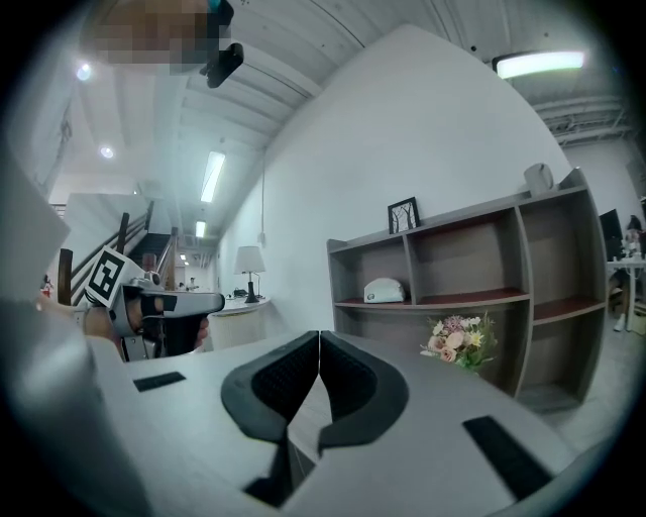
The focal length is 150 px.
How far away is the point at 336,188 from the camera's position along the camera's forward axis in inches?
31.49

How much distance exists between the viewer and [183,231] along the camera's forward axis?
10.825ft

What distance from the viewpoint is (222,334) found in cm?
73.0

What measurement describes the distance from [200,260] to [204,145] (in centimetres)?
311.2

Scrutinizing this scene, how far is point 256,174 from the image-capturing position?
1880 millimetres

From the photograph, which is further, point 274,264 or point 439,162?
point 274,264

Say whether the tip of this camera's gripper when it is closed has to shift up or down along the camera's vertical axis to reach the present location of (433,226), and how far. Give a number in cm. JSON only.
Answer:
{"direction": "up", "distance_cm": 13.5}

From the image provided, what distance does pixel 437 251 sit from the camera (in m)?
0.446

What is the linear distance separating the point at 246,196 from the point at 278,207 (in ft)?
3.970

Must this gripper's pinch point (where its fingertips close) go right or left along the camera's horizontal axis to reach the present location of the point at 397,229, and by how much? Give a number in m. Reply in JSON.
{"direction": "right", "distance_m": 0.279}

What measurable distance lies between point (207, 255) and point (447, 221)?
477.7cm

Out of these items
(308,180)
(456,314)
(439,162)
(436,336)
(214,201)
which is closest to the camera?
(436,336)

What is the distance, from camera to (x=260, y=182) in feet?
5.616

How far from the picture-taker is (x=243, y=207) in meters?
2.174

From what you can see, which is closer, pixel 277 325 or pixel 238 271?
pixel 238 271

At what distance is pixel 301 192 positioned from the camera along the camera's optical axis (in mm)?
1047

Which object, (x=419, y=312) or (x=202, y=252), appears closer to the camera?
(x=419, y=312)

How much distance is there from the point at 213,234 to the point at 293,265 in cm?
376.7

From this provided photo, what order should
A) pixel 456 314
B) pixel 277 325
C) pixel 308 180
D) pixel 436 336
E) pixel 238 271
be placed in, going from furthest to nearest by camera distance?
pixel 277 325 > pixel 308 180 > pixel 238 271 > pixel 456 314 > pixel 436 336

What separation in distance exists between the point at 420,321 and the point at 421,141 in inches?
27.74

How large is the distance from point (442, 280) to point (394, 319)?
0.771 feet

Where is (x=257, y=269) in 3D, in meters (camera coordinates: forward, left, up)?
(0.960, 0.419, -0.078)

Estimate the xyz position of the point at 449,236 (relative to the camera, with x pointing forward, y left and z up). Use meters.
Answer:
(0.417, -0.425, 0.068)

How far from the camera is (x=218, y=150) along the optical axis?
130.7 cm

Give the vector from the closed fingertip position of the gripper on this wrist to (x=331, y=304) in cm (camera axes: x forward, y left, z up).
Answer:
(68.1, -6.0, -19.7)

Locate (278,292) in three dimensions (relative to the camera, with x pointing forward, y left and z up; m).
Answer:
(1.212, 0.357, -0.289)

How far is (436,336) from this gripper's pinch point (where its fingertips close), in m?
0.416
